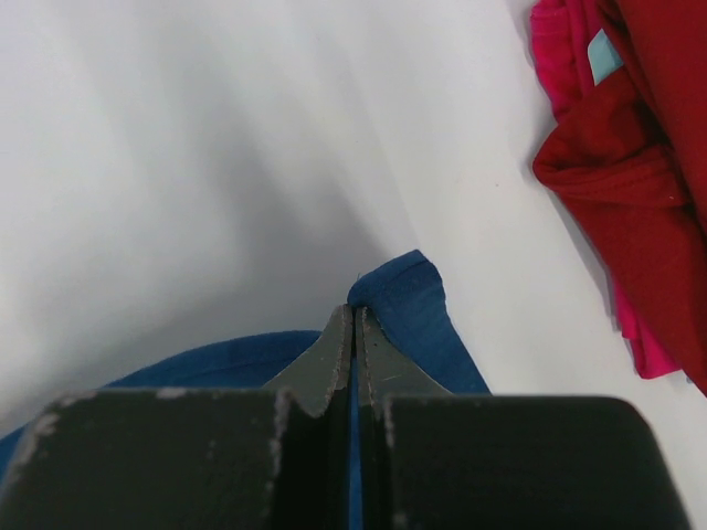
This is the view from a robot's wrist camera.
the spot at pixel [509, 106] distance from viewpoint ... 22.6 centimetres
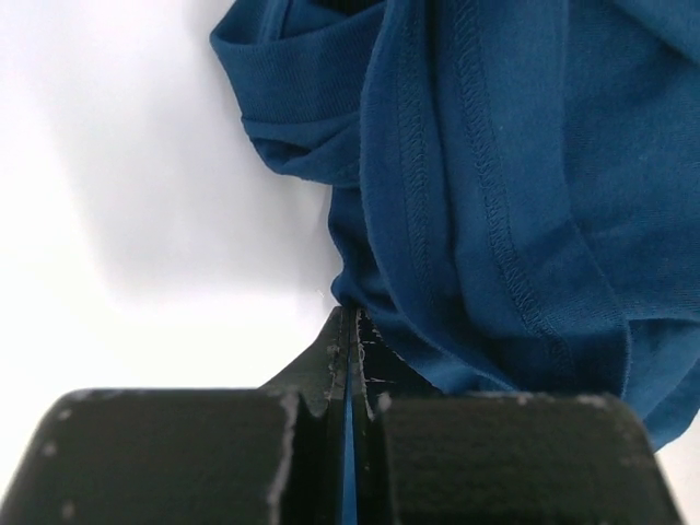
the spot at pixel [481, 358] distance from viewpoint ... 12.8 centimetres
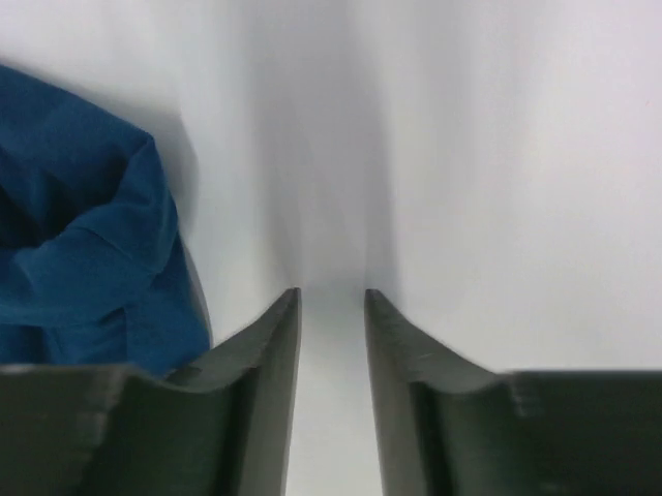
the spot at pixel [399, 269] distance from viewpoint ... 14.6 centimetres
